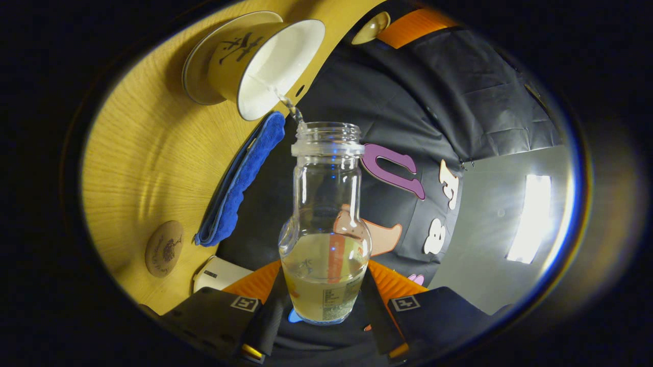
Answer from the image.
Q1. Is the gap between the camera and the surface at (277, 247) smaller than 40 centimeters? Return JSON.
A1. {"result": false}

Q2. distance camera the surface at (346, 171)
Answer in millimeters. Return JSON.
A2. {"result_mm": 86}

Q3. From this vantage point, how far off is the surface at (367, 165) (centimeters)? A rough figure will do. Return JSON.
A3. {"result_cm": 61}

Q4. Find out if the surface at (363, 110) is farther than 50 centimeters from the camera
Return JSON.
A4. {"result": true}

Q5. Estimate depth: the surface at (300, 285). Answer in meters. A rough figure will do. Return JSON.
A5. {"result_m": 0.09}

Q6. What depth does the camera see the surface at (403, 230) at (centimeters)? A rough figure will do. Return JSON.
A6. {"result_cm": 67}

